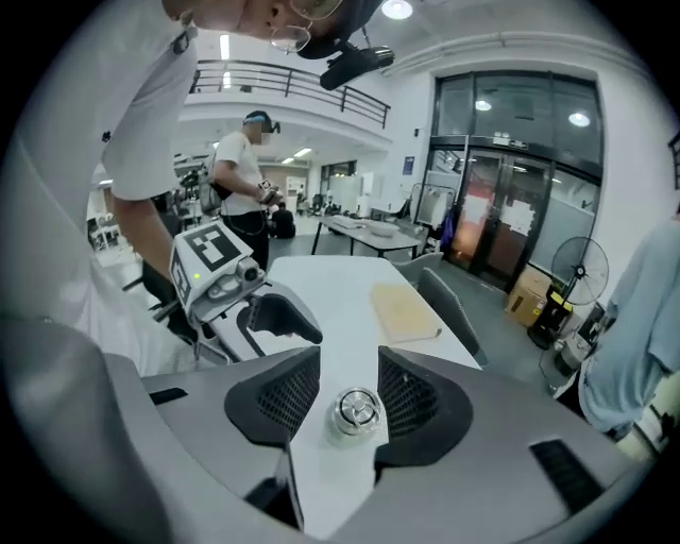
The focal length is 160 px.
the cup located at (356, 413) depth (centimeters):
14.5
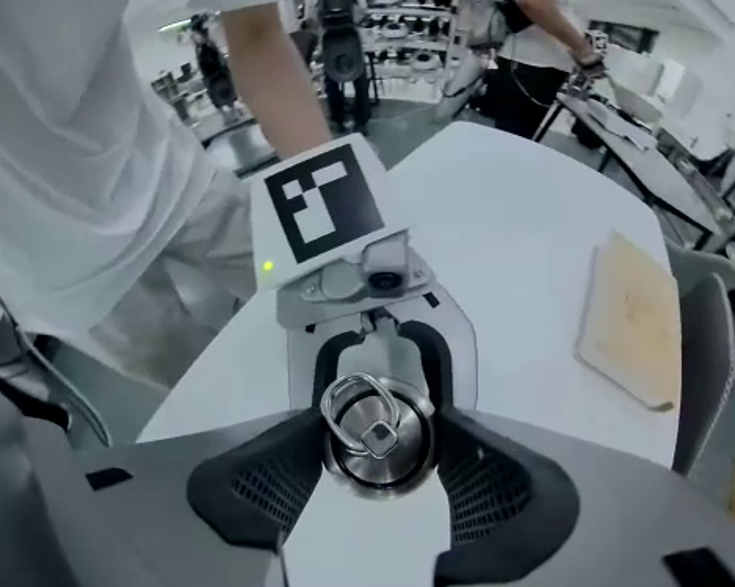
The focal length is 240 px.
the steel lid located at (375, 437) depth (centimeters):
8.7
